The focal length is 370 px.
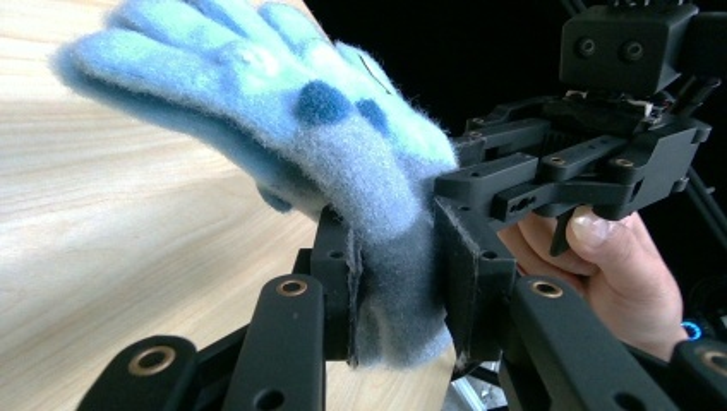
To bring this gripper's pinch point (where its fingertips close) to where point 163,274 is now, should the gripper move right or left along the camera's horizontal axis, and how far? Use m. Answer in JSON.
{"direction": "left", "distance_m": 0.117}

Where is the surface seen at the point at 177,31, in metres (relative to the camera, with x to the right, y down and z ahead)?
(-0.043, -0.040, 0.084)

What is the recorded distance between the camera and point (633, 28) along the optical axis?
0.151 meters

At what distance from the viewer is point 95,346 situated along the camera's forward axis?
163mm

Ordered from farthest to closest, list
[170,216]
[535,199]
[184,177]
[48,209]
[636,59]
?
1. [184,177]
2. [170,216]
3. [48,209]
4. [636,59]
5. [535,199]

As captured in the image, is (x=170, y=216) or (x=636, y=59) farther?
(x=170, y=216)

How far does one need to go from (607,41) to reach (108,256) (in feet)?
0.833

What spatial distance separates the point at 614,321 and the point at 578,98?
0.368 ft

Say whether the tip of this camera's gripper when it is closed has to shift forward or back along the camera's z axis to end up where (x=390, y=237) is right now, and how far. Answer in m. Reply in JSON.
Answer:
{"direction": "back", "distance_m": 0.029}

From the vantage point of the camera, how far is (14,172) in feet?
0.566

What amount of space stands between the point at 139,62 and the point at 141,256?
0.150 m

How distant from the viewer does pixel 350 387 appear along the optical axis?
0.255 metres

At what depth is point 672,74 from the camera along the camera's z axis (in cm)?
15.4

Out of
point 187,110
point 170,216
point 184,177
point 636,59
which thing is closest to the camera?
point 187,110

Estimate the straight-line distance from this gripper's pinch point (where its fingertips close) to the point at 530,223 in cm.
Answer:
9.3

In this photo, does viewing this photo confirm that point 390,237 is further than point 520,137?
No

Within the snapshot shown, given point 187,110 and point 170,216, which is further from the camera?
point 170,216

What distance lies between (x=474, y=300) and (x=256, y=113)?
0.059 meters

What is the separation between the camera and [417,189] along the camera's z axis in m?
0.100

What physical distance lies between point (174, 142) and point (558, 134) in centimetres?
22.8

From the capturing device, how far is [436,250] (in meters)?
0.091

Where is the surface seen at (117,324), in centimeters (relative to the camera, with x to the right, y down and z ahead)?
(-11.6, 5.6, 17.3)

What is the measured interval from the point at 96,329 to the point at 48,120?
0.374 ft

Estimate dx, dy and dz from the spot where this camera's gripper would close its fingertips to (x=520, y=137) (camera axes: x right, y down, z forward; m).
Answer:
(0.060, -0.037, 0.050)

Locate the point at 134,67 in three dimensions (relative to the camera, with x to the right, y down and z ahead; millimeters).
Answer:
(-47, -28, 76)

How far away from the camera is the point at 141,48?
0.256 ft

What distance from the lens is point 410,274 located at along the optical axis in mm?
86
